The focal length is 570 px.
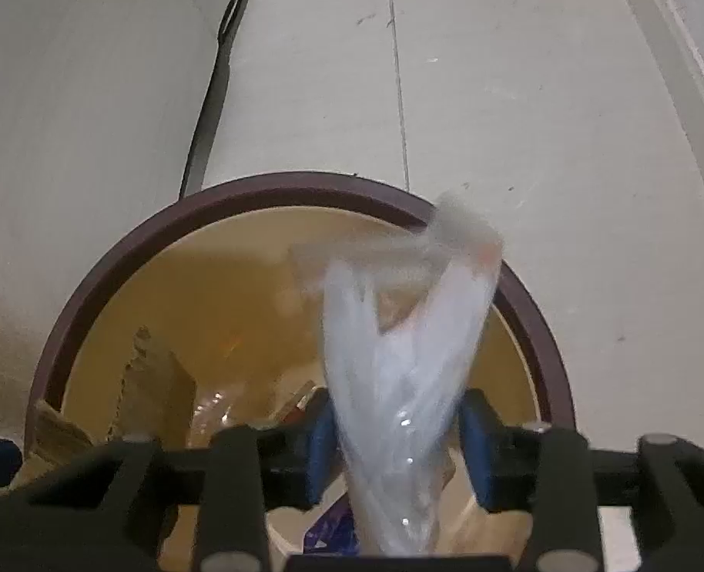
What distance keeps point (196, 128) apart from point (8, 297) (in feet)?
1.061

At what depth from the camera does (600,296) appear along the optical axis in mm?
483

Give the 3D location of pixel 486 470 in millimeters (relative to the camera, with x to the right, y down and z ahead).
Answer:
(23, 32, 93)

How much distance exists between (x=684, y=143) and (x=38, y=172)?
60.3cm

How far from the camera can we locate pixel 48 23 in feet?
1.144

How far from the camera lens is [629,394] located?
0.446 m

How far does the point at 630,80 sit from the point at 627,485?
0.611 m

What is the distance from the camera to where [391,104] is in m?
0.603

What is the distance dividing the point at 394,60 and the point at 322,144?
0.140m

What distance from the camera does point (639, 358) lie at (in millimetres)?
455

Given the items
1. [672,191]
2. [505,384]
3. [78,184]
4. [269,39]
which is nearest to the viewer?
[505,384]

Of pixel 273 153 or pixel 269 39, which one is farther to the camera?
pixel 269 39

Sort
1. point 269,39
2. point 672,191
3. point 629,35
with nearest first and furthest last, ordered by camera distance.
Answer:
point 672,191 < point 629,35 < point 269,39

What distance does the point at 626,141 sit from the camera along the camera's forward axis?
536 mm

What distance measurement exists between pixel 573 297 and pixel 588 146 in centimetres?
16.9

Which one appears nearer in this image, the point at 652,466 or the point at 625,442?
the point at 652,466

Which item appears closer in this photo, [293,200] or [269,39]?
[293,200]

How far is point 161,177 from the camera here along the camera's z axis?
1.703 ft

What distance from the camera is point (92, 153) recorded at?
416 millimetres

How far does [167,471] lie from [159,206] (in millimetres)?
463

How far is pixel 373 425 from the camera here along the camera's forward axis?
0.371ft

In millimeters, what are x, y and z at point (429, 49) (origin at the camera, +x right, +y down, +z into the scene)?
(87, -275, 626)

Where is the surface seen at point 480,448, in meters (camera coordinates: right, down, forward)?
(0.023, 0.030, 0.100)
